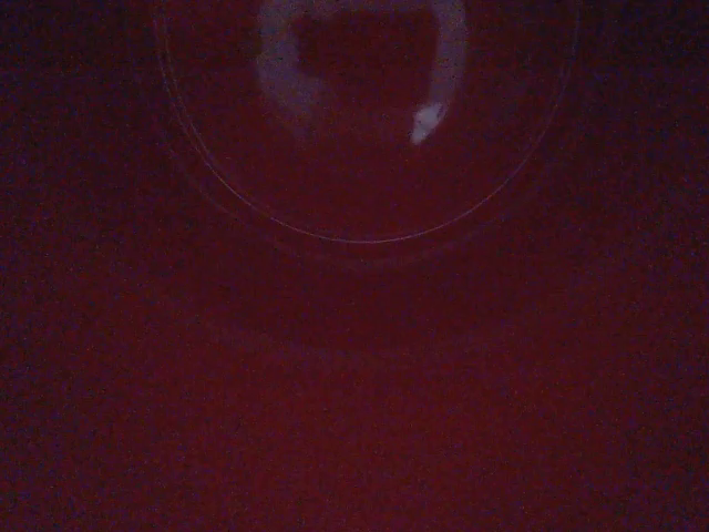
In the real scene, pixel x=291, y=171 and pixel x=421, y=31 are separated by 40 mm, point to point.
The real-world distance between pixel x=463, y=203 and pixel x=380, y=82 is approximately 32 mm.
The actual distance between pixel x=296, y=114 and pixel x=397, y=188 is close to 27 mm.
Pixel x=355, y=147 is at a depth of 96 mm.
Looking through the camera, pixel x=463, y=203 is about 94 mm away.
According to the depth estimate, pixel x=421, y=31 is 91 mm from the camera.
